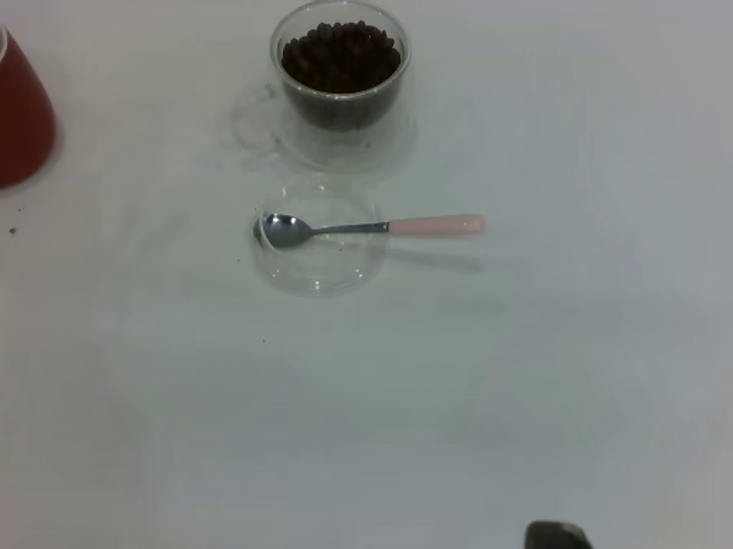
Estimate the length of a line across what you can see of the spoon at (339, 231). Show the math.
True size ~ 14.9 cm
Opposite edges: (254, 231), (481, 231)
Size in the image = 481 - 254 = 227 px
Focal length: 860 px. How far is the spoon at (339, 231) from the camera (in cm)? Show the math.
Distance = focal length * true size / size in the image = 860 * 14.9 / 227 = 56.4 cm
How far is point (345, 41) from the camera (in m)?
0.56
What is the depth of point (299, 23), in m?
0.56
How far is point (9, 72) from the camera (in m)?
0.52
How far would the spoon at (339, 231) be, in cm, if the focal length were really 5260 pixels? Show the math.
Distance = focal length * true size / size in the image = 5260 * 14.9 / 227 = 345.3 cm
